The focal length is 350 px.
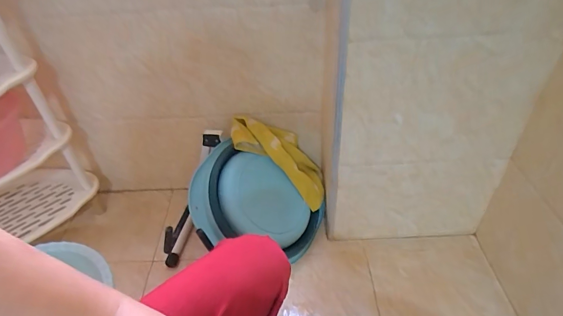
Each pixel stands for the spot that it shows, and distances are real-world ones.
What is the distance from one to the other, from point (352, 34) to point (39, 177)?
3.301 feet

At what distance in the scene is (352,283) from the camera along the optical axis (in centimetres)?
91.2

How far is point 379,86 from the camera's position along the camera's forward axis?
69.8cm

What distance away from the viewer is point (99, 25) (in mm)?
825

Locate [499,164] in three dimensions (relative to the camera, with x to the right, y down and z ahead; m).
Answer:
(0.509, 0.015, 0.818)

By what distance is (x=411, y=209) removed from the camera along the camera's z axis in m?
0.94

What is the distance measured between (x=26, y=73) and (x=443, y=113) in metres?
0.92

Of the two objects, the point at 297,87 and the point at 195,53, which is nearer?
the point at 195,53

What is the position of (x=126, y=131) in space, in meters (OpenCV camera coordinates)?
(-0.447, -0.077, 1.014)

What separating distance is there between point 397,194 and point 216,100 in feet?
1.75

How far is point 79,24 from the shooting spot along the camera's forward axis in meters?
0.82

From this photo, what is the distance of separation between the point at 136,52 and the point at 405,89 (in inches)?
25.56

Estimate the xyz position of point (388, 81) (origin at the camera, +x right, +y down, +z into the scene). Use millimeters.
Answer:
(209, -150, 687)

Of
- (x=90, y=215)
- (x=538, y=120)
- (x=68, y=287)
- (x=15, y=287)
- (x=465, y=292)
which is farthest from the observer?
(x=90, y=215)

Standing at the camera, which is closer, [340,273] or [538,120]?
[538,120]

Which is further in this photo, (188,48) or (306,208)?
(306,208)

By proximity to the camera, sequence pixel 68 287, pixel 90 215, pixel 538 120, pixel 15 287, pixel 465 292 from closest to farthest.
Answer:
pixel 15 287, pixel 68 287, pixel 538 120, pixel 465 292, pixel 90 215

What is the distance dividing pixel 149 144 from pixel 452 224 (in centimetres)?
89.9

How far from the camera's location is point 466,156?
795mm

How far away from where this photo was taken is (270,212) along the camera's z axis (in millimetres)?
870

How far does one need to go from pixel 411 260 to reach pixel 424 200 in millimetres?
163

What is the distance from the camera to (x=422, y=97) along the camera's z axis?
71.1 centimetres

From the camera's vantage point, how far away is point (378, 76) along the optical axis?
0.68 meters
